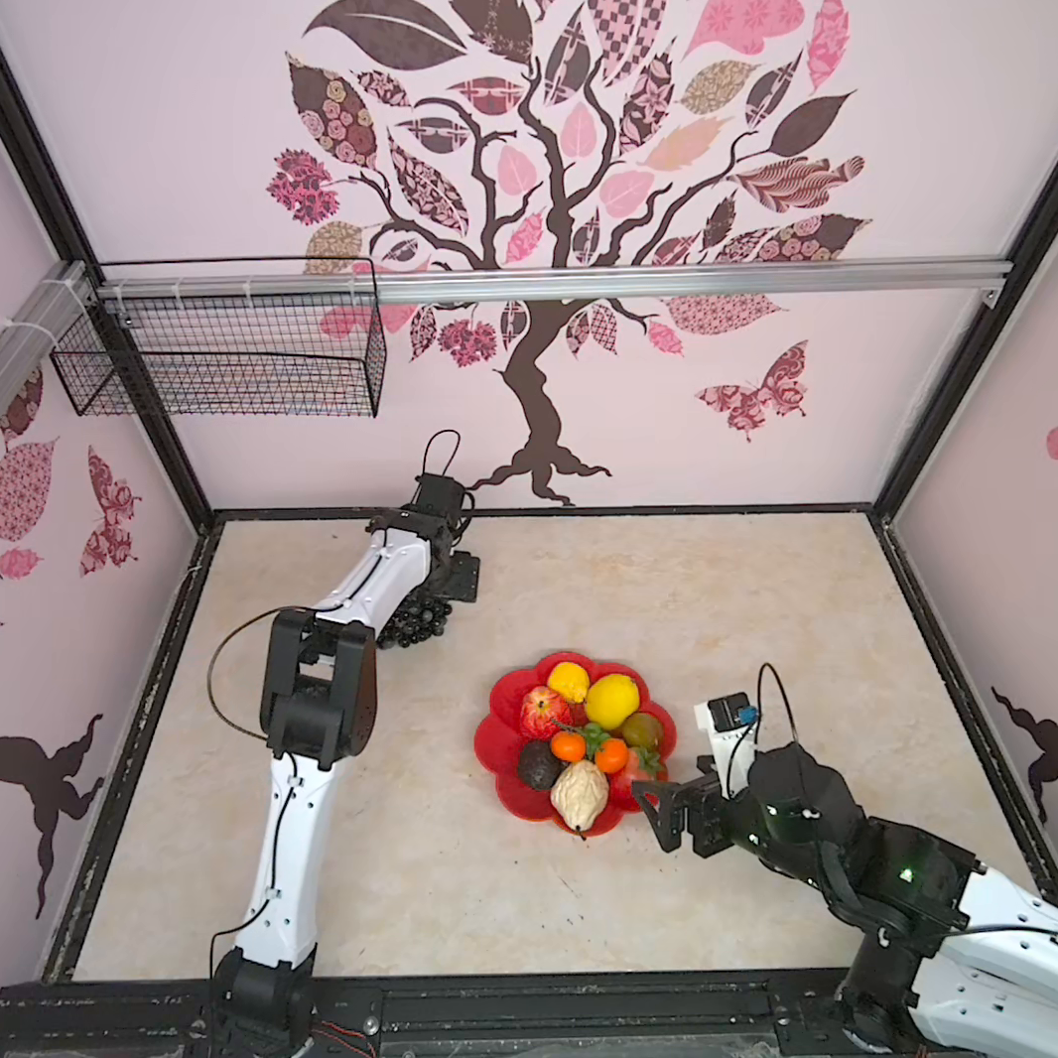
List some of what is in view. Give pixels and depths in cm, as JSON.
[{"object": "red strawberry", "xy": [644, 764], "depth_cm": 87.4}, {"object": "red flower-shaped bowl", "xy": [498, 740], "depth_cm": 93.7}, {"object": "brown green fig", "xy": [641, 729], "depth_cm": 90.8}, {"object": "small yellow fruit", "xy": [568, 677], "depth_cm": 96.1}, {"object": "dark avocado", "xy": [538, 762], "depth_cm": 86.8}, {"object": "cream white pear", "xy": [580, 792], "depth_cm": 84.9}]
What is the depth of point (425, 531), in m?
0.805
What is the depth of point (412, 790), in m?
0.929
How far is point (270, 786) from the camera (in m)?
0.661
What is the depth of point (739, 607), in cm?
111.9
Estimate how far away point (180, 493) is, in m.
1.190
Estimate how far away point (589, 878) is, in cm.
85.8
